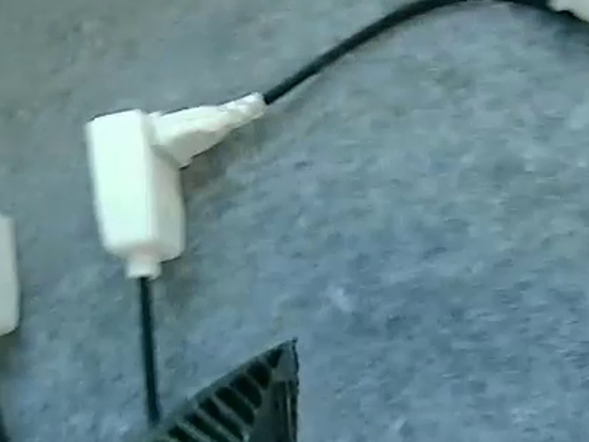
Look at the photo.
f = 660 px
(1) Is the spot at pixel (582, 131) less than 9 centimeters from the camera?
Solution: no
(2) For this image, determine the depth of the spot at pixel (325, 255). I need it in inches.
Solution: It's about 8.7 inches away.
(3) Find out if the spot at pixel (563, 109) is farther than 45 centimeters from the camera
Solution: no
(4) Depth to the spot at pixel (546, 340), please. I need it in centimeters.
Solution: It's roughly 19.1 centimeters from the lens.
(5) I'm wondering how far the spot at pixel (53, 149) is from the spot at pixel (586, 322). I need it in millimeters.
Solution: About 210 millimeters apart.
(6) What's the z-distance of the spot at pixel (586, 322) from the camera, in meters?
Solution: I'd estimate 0.189 meters.
